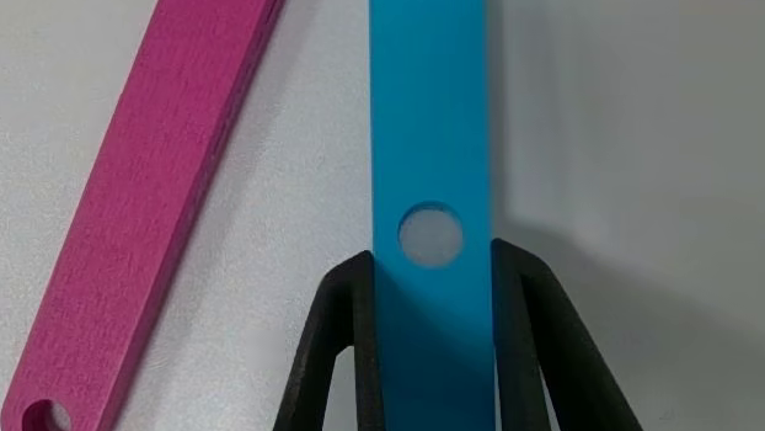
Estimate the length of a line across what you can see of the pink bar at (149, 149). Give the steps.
Actual size: about 2.0 cm
Edges: (106, 132), (212, 174)
Size in pixels = sqrt((212 - 106)^2 + (174 - 132)^2) = 114 px
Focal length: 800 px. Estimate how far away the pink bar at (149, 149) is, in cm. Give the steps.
Depth = focal length * actual size / size in pixels = 800 * 2.0 / 114 = 14.0 cm
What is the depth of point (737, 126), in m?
0.13
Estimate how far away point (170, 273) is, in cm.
14.2
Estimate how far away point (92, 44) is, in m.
0.14
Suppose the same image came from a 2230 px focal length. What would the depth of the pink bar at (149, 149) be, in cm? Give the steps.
Depth = focal length * actual size / size in pixels = 2230 * 2.0 / 114 = 39.1 cm
